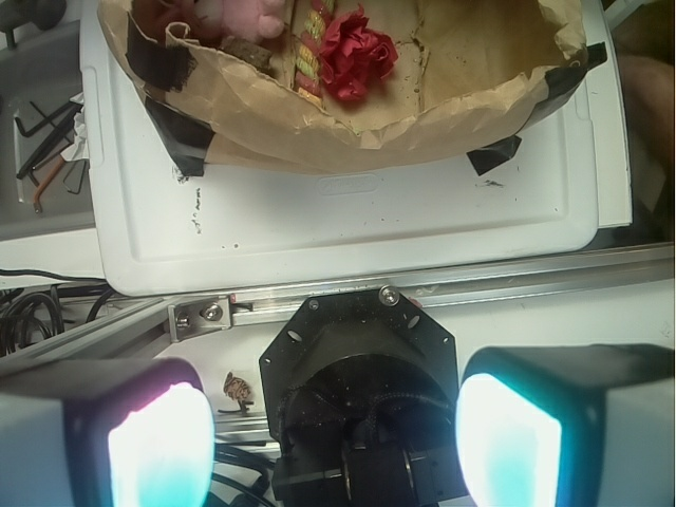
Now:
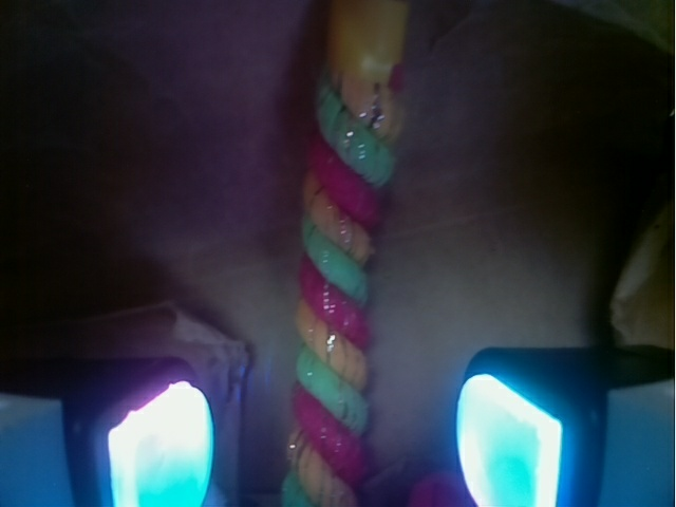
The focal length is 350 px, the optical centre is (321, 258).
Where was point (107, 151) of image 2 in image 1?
out of view
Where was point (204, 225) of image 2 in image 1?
out of view
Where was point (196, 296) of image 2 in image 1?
out of view
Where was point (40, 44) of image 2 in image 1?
out of view
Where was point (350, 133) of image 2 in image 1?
out of view
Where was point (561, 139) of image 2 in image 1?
out of view
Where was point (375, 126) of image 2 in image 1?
out of view
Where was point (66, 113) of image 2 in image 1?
out of view
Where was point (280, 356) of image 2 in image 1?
out of view
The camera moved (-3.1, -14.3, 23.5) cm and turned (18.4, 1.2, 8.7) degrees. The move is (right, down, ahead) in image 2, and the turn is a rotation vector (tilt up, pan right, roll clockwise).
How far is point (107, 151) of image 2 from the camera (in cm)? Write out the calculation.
Match in image 1: out of view, so can't triangulate
Depth ≈ 7.1 cm
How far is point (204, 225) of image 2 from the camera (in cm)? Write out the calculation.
Match in image 1: out of view, so can't triangulate
Depth ≈ 9.3 cm
